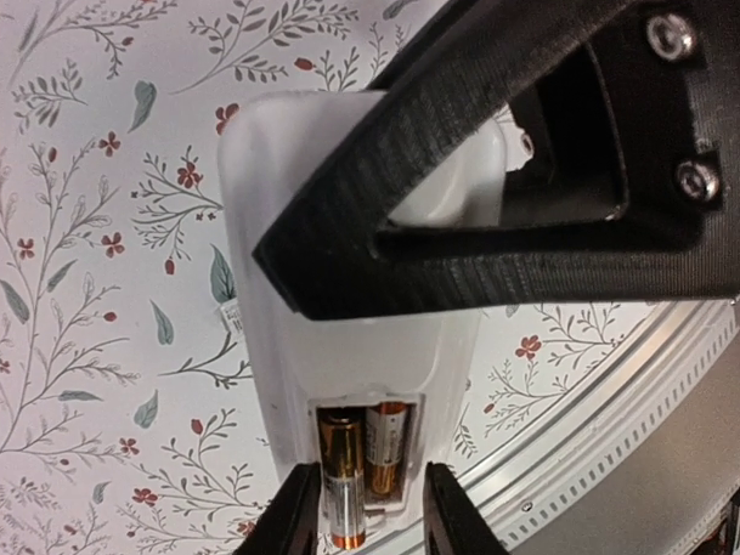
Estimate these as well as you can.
The remote at (349,349) appears at a camera distance of 75 millimeters.
The flowered counter at (82,288) appears at a camera distance of 198 millimeters.
The spot at pixel (202,384) appears at a camera distance of 224 millimeters.
The spot at pixel (543,330) appears at a camera distance of 258 millimeters.
The spot at pixel (141,453) appears at a camera distance of 228 millimeters.
The spot at pixel (547,287) appears at a camera distance of 58 millimeters.
